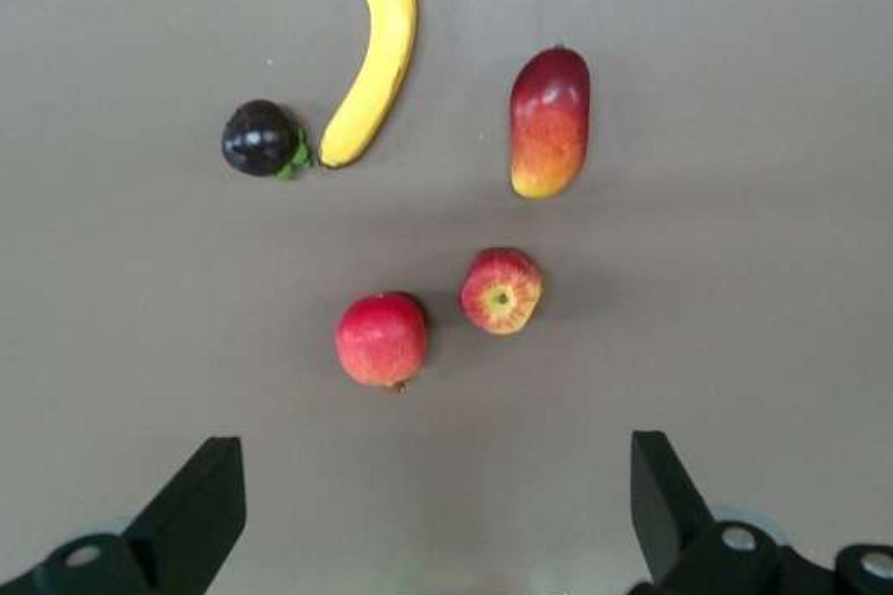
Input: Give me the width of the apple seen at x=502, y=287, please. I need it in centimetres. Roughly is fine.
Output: 6 cm wide.
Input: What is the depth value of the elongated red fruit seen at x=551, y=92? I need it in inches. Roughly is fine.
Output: Approximately 20 in.
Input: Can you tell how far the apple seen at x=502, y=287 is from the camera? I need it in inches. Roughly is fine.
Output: 21 in, roughly.
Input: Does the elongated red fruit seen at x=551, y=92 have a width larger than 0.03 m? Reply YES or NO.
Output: YES
